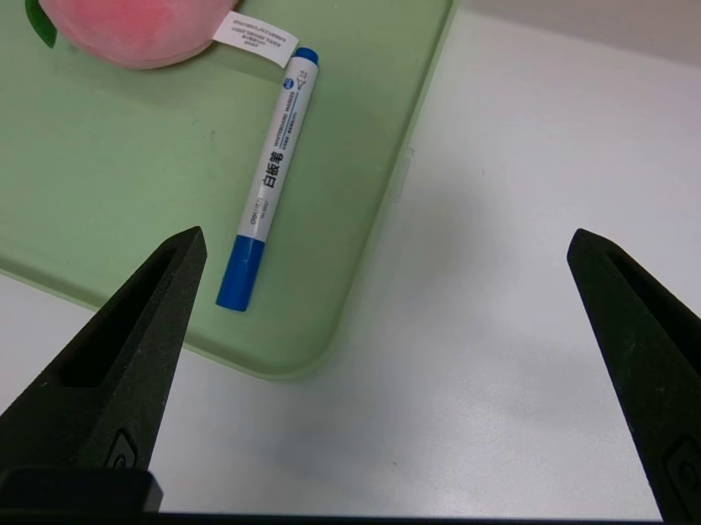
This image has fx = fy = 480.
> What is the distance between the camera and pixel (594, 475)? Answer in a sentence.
Looking through the camera, pixel (594, 475) is about 22.9 centimetres away.
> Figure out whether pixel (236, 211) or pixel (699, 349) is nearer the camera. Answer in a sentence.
Comparing pixel (699, 349) with pixel (236, 211), the nearer to the camera is pixel (699, 349).
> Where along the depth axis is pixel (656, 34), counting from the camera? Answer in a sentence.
In this image, the depth of pixel (656, 34) is roughly 25.3 centimetres.
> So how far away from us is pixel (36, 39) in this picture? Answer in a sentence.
The camera depth at pixel (36, 39) is 29.0 centimetres.
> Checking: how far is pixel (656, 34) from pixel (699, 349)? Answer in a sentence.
From pixel (656, 34) to pixel (699, 349) it is 24.2 centimetres.
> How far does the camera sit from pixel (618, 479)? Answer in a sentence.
Pixel (618, 479) appears at a camera distance of 22.7 centimetres.
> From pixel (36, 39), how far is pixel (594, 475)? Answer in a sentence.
The Euclidean distance from pixel (36, 39) to pixel (594, 475) measures 40.1 centimetres.
